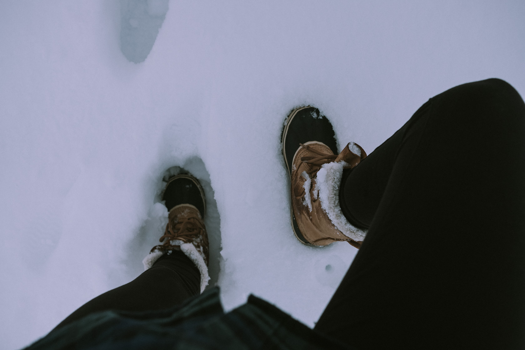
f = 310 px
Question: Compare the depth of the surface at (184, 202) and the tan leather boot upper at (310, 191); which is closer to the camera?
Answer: The tan leather boot upper at (310, 191) is closer.

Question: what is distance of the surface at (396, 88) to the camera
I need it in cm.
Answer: Depth: 70.4cm.

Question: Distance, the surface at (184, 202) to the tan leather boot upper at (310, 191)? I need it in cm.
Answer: Close to 32.3cm.

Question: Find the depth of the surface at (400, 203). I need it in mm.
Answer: 351mm or so.

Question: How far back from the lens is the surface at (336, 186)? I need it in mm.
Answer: Its depth is about 521mm.

